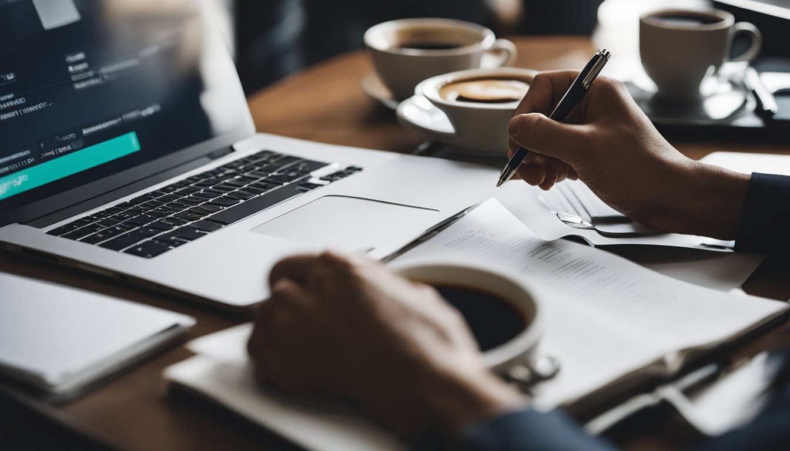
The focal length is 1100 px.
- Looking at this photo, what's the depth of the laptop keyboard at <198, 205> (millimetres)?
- Estimated at 781 millimetres.
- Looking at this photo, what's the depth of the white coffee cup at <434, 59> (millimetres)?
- Estimated at 1005 millimetres.
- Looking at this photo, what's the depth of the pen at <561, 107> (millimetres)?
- Estimated at 789 millimetres.
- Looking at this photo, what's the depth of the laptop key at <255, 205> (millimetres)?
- Estimated at 782 millimetres.
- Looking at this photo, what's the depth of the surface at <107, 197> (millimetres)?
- Estimated at 798 millimetres.
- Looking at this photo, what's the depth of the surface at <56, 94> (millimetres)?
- Estimated at 780 millimetres.
